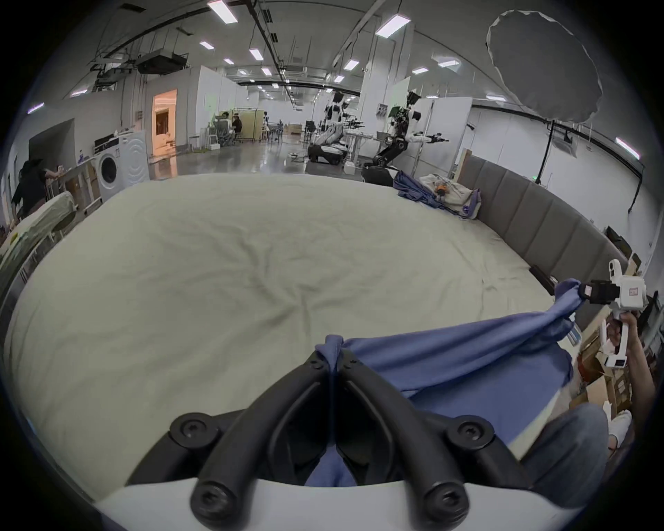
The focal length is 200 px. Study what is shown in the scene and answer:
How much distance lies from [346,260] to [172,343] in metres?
0.32

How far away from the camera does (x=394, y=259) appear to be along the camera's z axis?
41.2 centimetres

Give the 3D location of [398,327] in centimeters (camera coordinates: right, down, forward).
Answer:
(9.7, 9.0, 26.9)

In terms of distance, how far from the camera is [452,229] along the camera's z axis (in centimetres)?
66.1

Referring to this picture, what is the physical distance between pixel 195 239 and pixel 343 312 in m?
0.34

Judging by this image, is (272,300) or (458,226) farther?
(458,226)

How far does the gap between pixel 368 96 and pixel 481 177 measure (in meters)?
5.45

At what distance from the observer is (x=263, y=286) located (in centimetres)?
28.9

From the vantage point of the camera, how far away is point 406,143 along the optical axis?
218.1 cm

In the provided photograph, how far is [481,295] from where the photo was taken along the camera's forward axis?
1.206 ft

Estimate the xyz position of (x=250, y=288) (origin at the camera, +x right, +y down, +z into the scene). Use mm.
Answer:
(-124, 33, 280)

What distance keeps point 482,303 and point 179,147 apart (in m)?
7.63

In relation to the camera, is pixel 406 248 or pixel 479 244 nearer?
pixel 406 248

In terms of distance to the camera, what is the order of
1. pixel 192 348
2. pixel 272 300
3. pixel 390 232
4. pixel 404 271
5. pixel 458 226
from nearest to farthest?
1. pixel 192 348
2. pixel 272 300
3. pixel 404 271
4. pixel 390 232
5. pixel 458 226

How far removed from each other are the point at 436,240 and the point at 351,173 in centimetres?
312.4

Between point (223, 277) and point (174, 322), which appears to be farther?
point (223, 277)

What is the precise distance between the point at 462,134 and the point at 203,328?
3.14m

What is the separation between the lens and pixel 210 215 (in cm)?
44.2

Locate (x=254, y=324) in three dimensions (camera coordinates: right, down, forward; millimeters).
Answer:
(-100, 74, 233)

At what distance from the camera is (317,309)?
10.74 inches

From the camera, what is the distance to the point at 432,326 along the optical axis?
11.01 inches

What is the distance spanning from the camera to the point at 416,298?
0.33 m

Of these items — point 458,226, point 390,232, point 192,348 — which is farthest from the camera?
point 458,226
